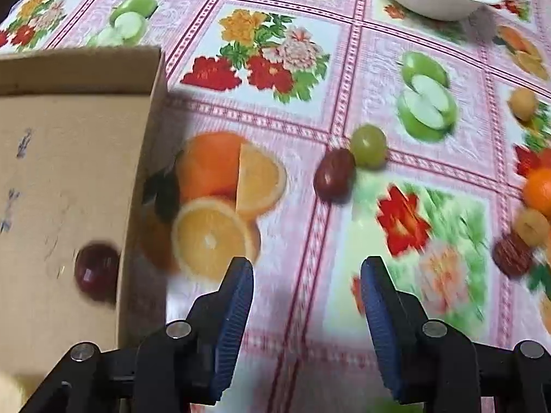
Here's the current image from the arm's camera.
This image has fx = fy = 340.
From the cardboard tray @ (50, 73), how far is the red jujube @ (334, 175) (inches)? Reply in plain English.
The cardboard tray @ (50, 73) and the red jujube @ (334, 175) sit about 8 inches from each other.
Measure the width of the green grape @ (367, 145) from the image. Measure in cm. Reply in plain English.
Measured across, the green grape @ (367, 145) comes to 2 centimetres.
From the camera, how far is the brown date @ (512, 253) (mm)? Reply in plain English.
The distance between the lens and the brown date @ (512, 253) is 166 millimetres.
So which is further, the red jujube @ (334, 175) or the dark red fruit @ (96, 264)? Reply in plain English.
Comparing the dark red fruit @ (96, 264) and the red jujube @ (334, 175), the more distant object is the red jujube.
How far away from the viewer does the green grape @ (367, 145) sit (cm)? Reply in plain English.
The range from the camera to the green grape @ (367, 145) is 18 centimetres.
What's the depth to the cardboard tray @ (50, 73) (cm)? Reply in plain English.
In this image, the depth of the cardboard tray @ (50, 73) is roughly 17 centimetres.
